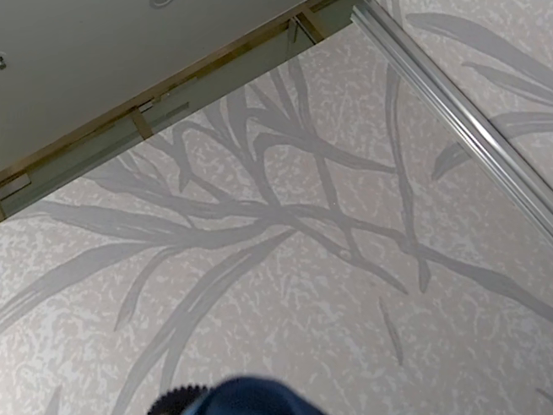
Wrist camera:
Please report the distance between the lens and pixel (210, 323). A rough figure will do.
74 centimeters
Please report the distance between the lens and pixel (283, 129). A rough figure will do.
84 centimeters
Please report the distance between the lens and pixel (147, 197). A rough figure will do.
78 centimeters
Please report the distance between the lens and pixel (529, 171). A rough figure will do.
82 centimeters
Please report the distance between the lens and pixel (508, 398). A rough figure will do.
75 centimeters
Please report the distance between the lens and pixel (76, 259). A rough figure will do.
75 centimeters
